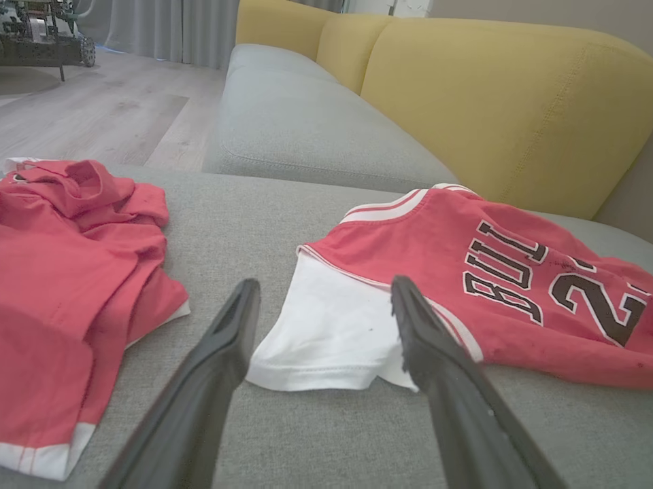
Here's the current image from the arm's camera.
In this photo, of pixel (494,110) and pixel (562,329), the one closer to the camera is pixel (562,329).
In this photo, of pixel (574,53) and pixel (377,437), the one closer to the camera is pixel (377,437).
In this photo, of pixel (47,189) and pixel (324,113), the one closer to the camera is pixel (47,189).
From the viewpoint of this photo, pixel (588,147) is 0.666 meters away.
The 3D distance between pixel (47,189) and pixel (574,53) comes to 0.818 meters.
